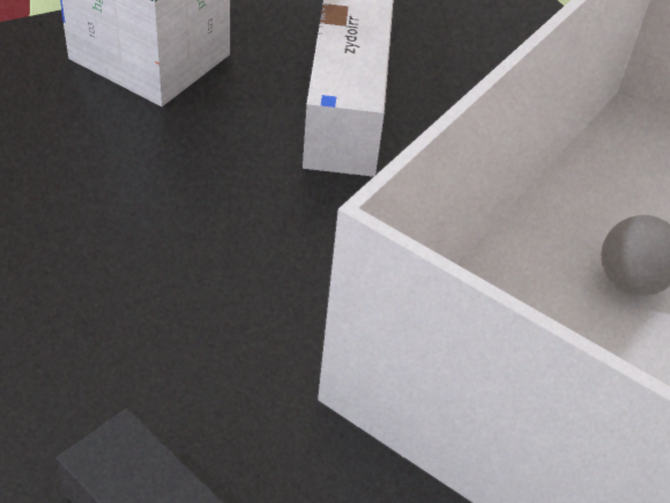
**Tell me the distance from the viewpoint to the ball located at (642, 254).
[A] 121 mm [B] 482 mm [C] 242 mm**
B

**Estimate the camera's range to point (574, 64).
[A] 1044 mm [B] 2127 mm [C] 512 mm**
C

**In this photo, does the box located at (143, 501) lie less than 670 mm from the point the shot was taken from?
[A] No [B] Yes**
B

**Find out if point (579, 316) is farther than 600 mm from the camera
[A] Yes [B] No**
B

**Distance from camera to point (516, 68): does it exceed 200 mm?
[A] Yes [B] No**
A

**Which is closer to where the photo was taken from, point (542, 367) or point (440, 467)?
[A] point (440, 467) [B] point (542, 367)**
B

**Can you tell how far point (65, 416) is from the camera?
[A] 1234 mm [B] 440 mm [C] 737 mm**
B

